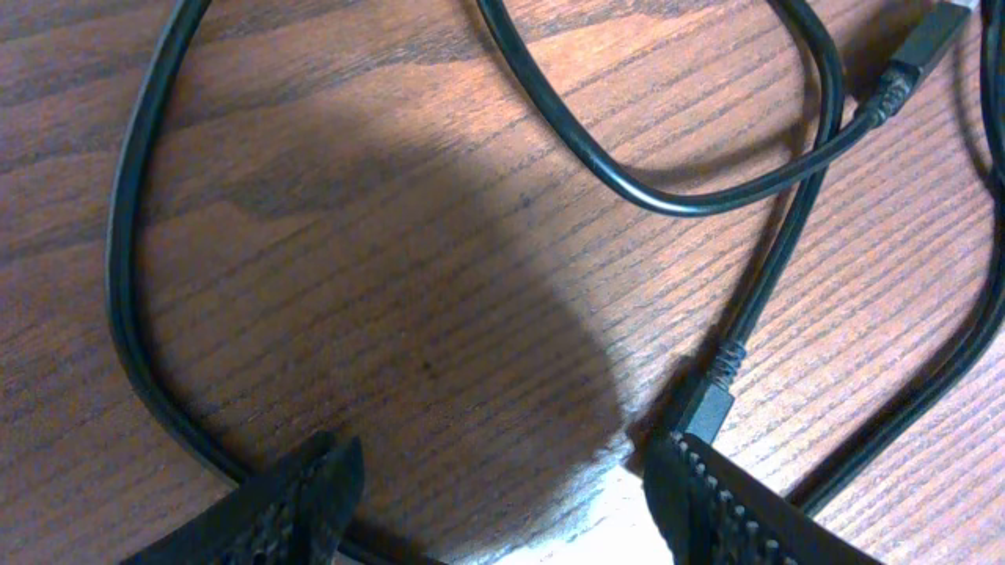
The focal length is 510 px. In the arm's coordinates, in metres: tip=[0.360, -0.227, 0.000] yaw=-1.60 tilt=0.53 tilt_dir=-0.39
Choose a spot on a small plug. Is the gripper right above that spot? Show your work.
Small plug: pixel (710, 411)
Going straight down, the gripper lands at: (492, 449)
Gap right in the image ≈ 0.045 m
Gap up in the image ≈ 0.007 m
Image right, in the arm's axes = (cos(yaw), sin(yaw)) = (cos(-1.60), sin(-1.60)) = (-0.029, -1.000)
Image up, in the arm's axes = (-sin(yaw), cos(yaw)) = (1.000, -0.029)
Move = gap right × image right + gap up × image up = 0.045 × (-0.029, -1.000) + 0.007 × (1.000, -0.029) = (0.006, -0.045) m
Target = tip + move = (0.360, -0.227) + (0.006, -0.045) = (0.366, -0.272) m
Distance to move = √(0.006² + (-0.045)²) = 0.045 m
Lined up (within 0.02 m)? 0.045 ≥ 0.02, so no
